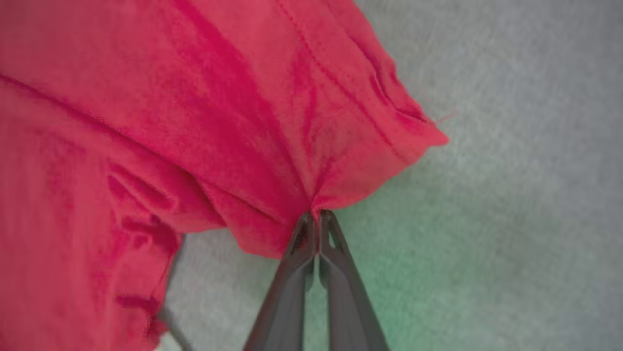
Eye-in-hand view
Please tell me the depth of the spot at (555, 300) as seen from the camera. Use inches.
About 4.0 in
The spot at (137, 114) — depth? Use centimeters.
About 10.5 cm
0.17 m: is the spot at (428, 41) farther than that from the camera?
No
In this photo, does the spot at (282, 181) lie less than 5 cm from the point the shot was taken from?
No
